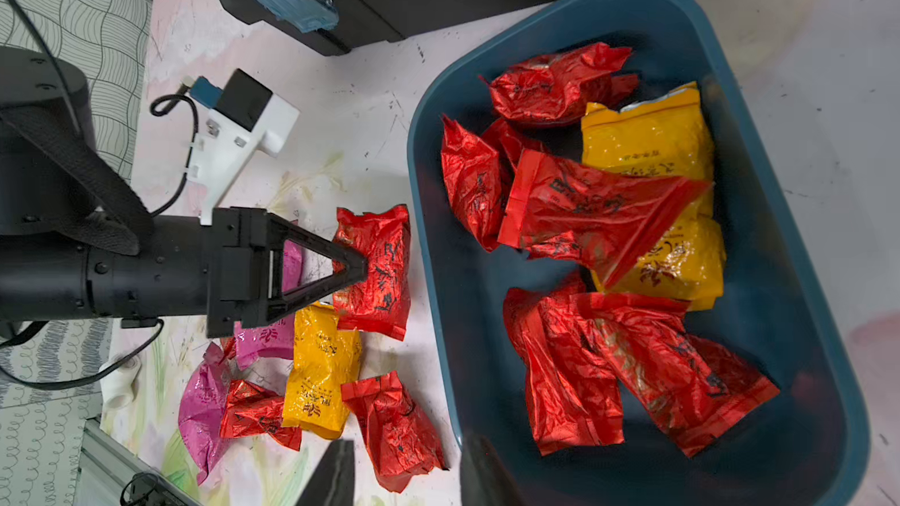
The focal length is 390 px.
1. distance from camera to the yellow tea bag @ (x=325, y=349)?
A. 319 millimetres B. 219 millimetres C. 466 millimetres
A.
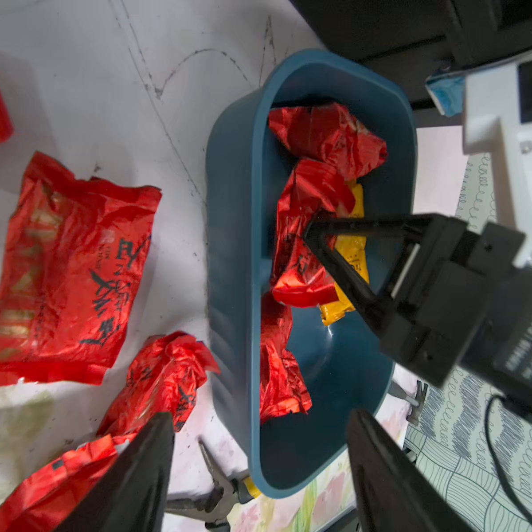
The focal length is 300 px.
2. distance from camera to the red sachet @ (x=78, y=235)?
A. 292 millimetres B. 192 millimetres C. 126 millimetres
C.
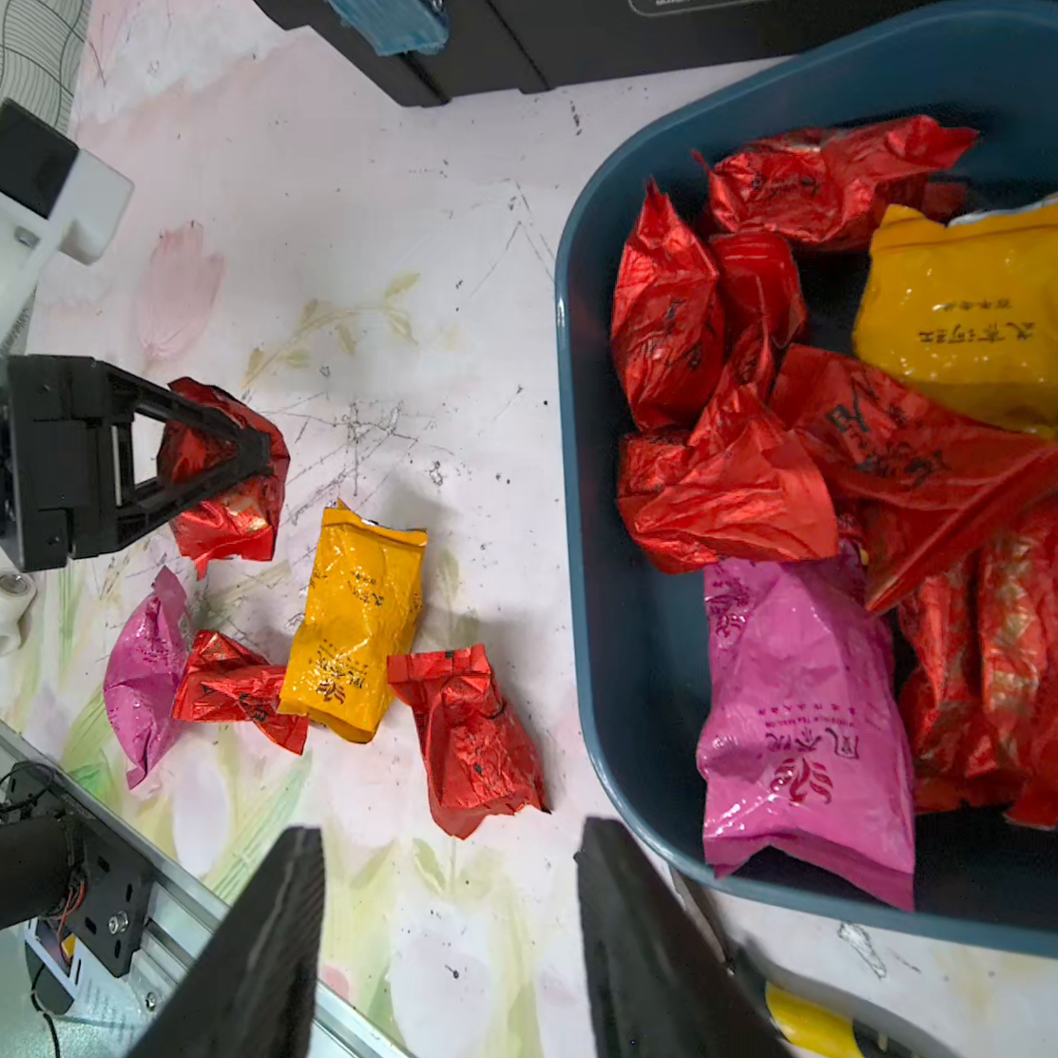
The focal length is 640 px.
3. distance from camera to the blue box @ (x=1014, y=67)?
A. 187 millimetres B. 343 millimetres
A.
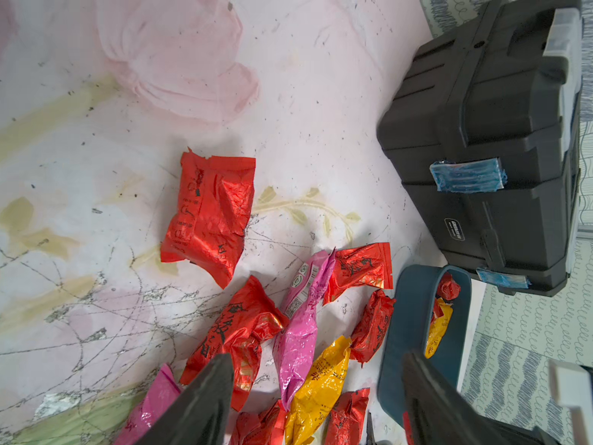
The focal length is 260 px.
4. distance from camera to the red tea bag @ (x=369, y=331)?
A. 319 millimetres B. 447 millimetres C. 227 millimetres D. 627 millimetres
A.
